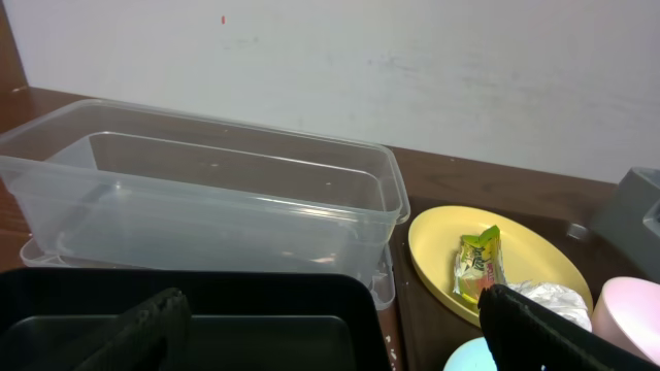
(1) Figure out the distance from the fingertips to the black tray near 258,319.
[A] 10 centimetres
[B] 83 centimetres
[C] 41 centimetres
[D] 20 centimetres
Solution: D
(2) Relative to the hand, does the tub near 206,196 fall on the left or right?
[A] right
[B] left
Solution: B
(3) How far to go forward till I'm level with the tub near 206,196?
[A] 14 centimetres
[B] 7 centimetres
[C] 10 centimetres
Solution: A
